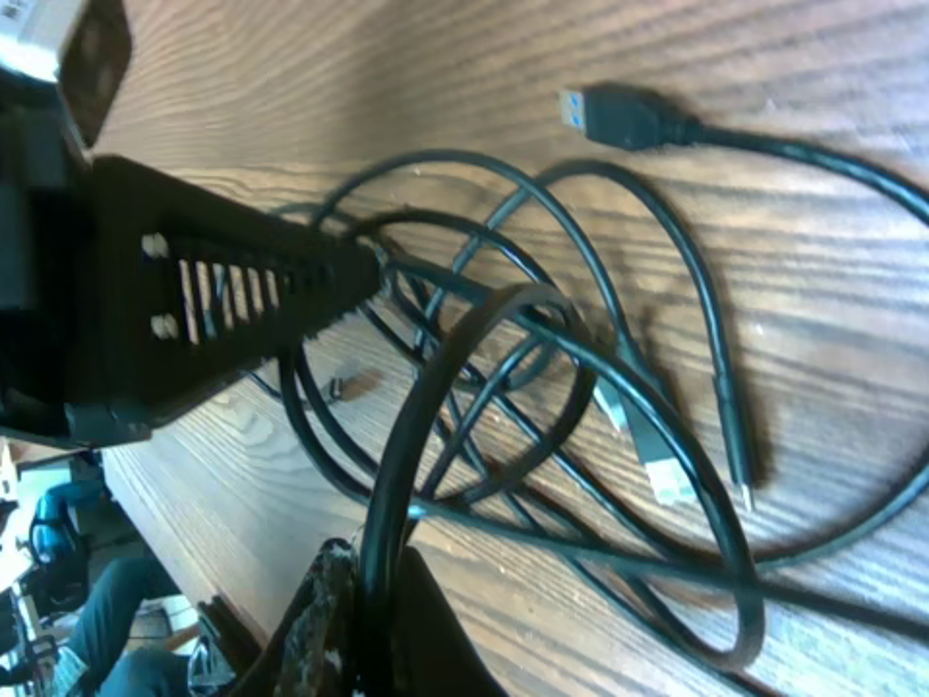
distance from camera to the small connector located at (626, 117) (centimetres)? Approximately 17.2 cm
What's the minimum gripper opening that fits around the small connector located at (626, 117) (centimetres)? Approximately 1.6 cm
